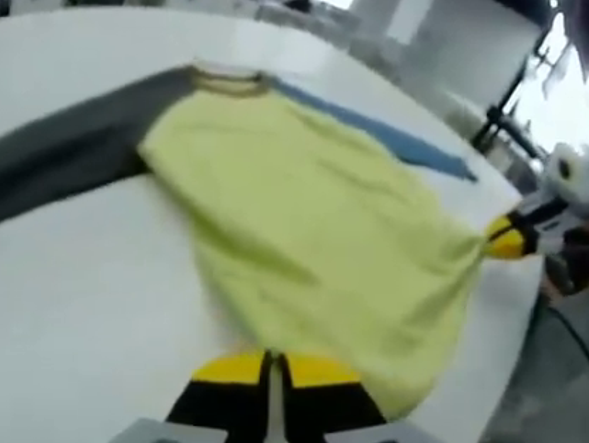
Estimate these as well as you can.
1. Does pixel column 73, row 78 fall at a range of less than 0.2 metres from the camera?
no
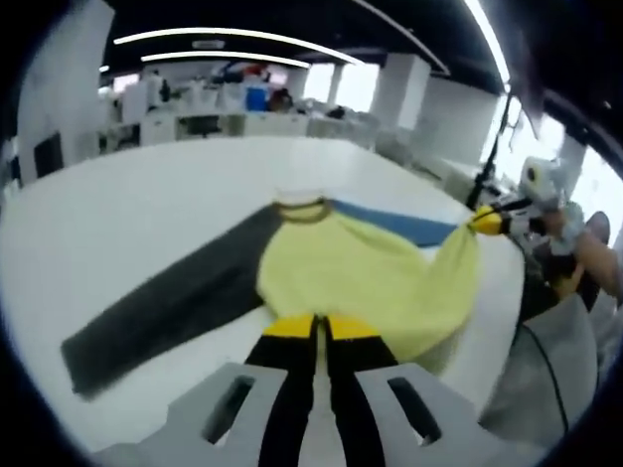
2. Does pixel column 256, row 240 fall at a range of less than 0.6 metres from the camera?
yes
